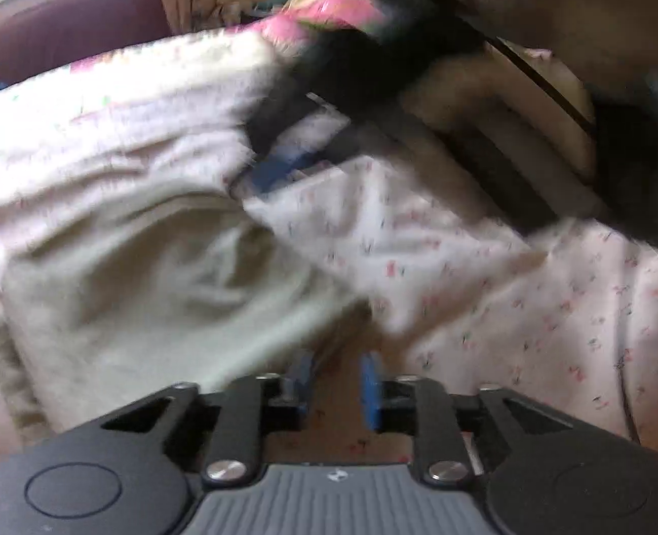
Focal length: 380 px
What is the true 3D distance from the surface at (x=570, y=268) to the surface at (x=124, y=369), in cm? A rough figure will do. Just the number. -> 35
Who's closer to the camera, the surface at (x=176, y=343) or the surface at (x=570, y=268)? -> surface at (x=176, y=343)
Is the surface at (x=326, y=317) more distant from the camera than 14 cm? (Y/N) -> Y
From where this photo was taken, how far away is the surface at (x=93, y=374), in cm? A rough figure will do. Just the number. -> 15
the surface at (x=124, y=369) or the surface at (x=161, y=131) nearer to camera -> surface at (x=124, y=369)
